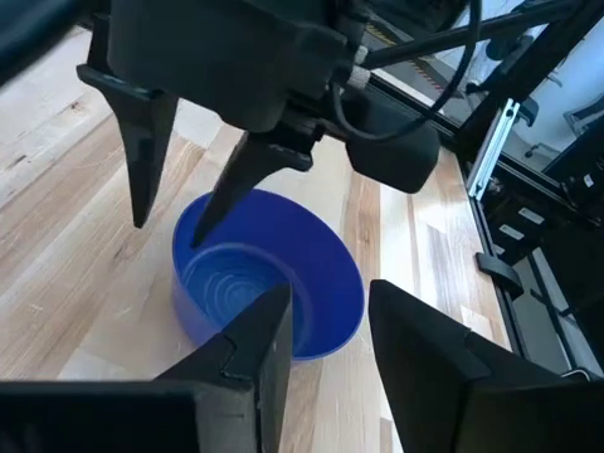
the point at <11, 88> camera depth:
29.6 cm
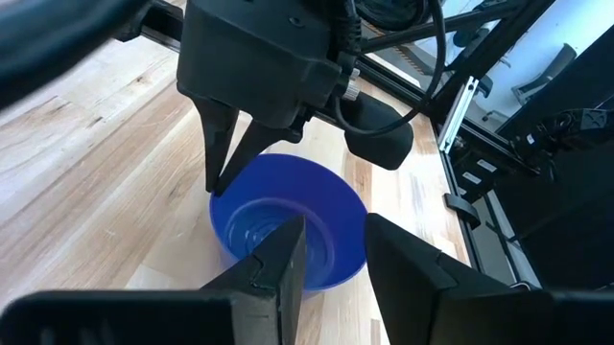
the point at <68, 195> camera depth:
20.9 cm
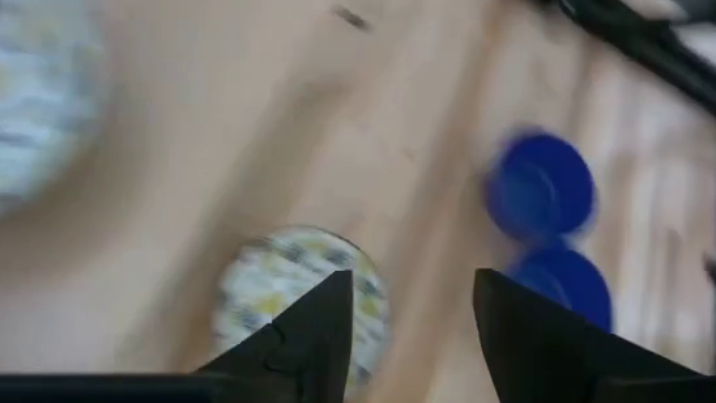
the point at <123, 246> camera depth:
33.2 cm
